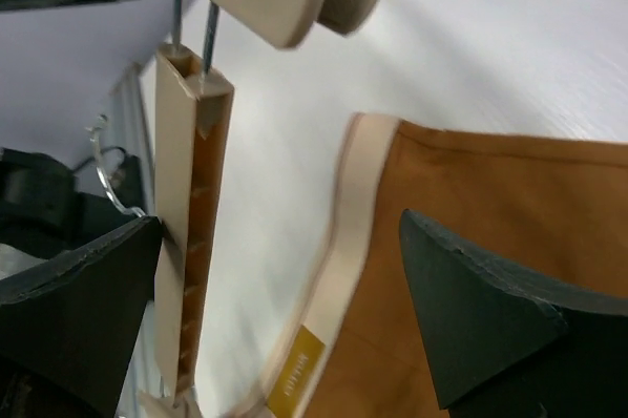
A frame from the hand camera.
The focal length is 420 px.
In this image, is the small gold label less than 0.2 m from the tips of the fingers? Yes.
